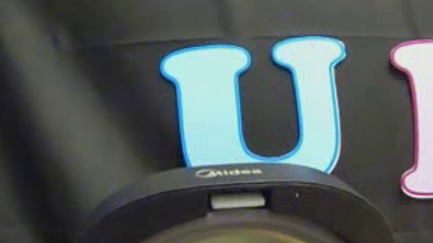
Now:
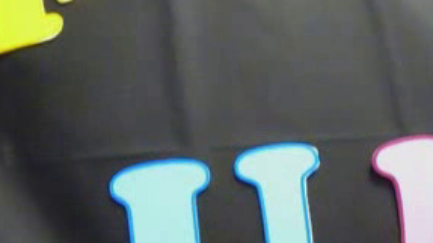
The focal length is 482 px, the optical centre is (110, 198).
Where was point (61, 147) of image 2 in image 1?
[114, 33]
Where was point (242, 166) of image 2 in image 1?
[278, 53]
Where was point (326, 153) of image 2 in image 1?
[351, 47]
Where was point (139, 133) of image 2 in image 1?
[187, 22]
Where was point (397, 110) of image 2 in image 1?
[412, 18]
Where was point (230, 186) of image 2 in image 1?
[268, 69]
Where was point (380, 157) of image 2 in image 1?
[398, 54]
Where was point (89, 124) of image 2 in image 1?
[141, 14]
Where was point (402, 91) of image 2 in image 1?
[416, 3]
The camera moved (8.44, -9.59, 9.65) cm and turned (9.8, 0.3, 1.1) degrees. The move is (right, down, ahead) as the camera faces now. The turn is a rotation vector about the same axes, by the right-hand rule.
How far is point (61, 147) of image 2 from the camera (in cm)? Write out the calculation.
Match in image 1: (114, 33)
Lens distortion: too large to triangulate
Estimated depth ≈ 81.7 cm
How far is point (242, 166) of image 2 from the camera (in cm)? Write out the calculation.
Match in image 1: (278, 53)
Lens distortion: too large to triangulate
Estimated depth ≈ 71.5 cm
